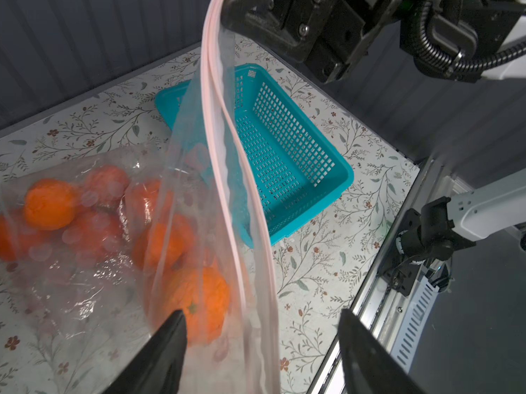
Distance from the end of the fingers to the orange near (51, 199), please.
Answer:
Approx. 14.2 inches
